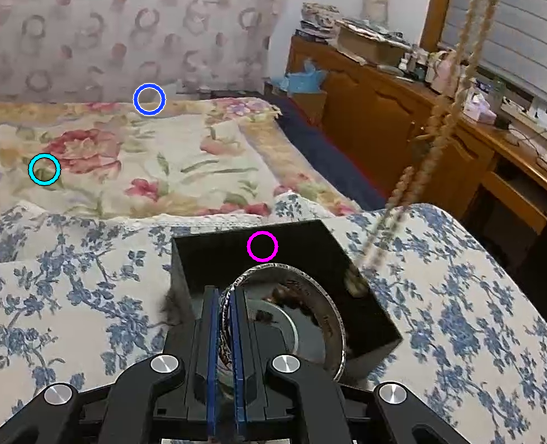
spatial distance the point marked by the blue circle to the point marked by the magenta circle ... 193.9 centimetres
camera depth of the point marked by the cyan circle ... 78.2 centimetres
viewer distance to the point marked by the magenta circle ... 27.9 centimetres
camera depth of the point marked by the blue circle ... 189.9 centimetres
